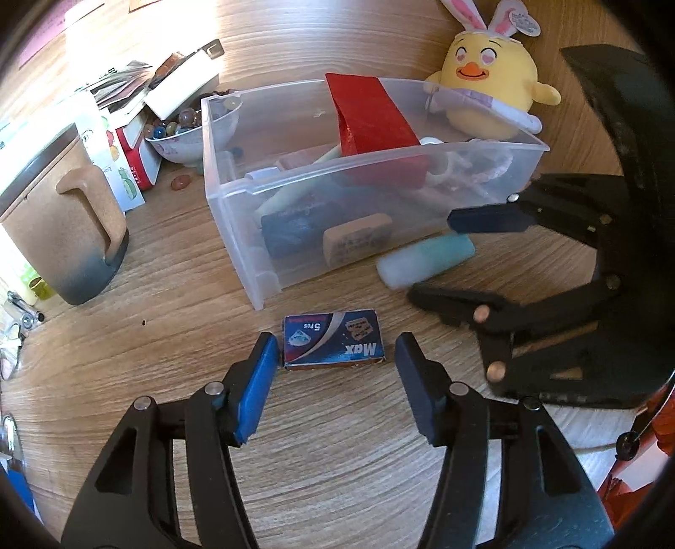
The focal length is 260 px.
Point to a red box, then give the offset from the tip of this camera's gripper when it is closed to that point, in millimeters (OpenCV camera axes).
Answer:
(371, 114), offset (26, -154, 37)

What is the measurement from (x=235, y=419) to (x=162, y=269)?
13.6cm

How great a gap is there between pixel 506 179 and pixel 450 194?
6.9 centimetres

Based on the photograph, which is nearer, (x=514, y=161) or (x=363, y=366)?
(x=363, y=366)

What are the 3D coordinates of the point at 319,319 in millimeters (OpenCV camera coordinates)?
(-9, 23, 129)

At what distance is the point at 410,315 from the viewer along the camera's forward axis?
139 millimetres

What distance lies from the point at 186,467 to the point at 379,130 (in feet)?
0.762

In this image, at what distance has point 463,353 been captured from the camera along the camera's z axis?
12.6 cm

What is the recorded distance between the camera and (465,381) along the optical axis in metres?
0.116

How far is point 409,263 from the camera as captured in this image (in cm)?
14.8

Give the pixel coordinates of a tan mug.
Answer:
[63,220]

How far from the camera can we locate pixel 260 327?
0.133 m

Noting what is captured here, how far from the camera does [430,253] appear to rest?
15.2cm

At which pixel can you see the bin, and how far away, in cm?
(236,199), 8.1 cm

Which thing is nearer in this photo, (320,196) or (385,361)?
(320,196)

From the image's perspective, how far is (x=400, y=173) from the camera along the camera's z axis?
10.9 centimetres

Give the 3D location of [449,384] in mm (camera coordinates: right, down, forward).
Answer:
(37, 37, 75)

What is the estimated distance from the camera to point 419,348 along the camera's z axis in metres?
0.099

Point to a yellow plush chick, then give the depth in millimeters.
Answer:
(490, 89), 218 millimeters

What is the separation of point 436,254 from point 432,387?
0.096 metres

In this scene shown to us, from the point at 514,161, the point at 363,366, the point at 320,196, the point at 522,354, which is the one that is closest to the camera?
the point at 522,354
